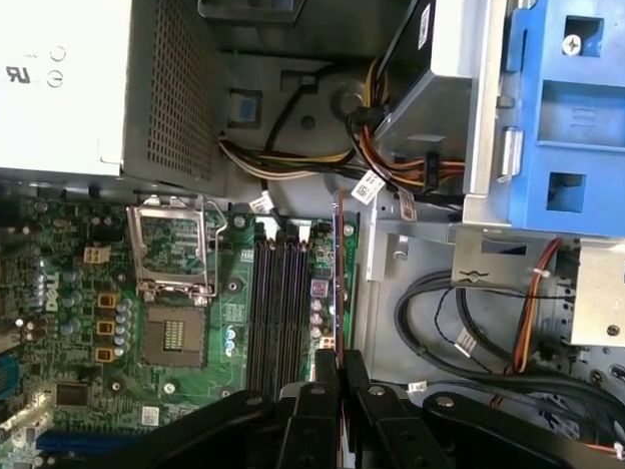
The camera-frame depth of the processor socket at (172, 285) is 25.8 cm.
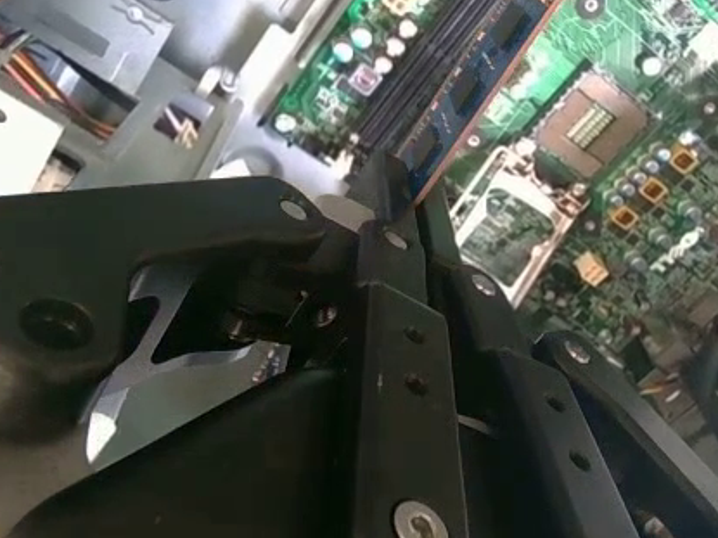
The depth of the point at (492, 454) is 8.7 cm.
